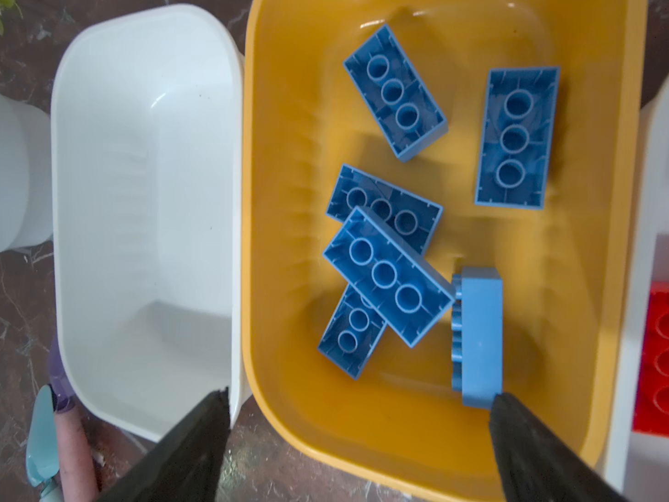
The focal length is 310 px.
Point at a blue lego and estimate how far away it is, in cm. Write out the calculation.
Pixel: (405, 109)
Endpoints: (362, 44), (426, 146)
Size in the image = √((426 − 362)² + (146 − 44)²) = 120 px
Real size ≈ 6.6 cm
Depth = focal length × real size ÷ size in the image = 310 × 6.6 ÷ 120 = 17.1 cm
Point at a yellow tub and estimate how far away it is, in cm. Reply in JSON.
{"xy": [478, 12], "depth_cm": 17.1}
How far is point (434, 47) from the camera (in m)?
0.182
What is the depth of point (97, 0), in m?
0.289
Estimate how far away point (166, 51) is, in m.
0.208
